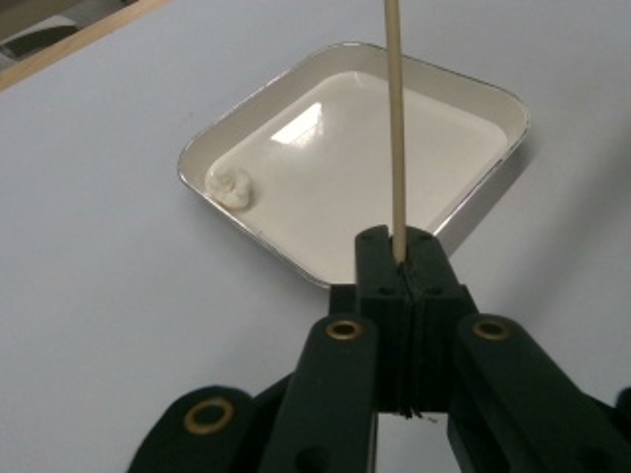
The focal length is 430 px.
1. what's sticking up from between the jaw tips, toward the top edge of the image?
It's a thin, light-brown stick that looks like a wooden skewer or chopstick.
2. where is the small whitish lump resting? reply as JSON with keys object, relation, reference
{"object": "small whitish lump", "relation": "in", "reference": "tray"}
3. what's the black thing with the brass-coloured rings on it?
It's the gripper, with its jaws closed.
4. From the viewpoint of this shot, is the metal tray seen at [440, 156] under 0.094 metres away? Reply YES or NO.
NO.
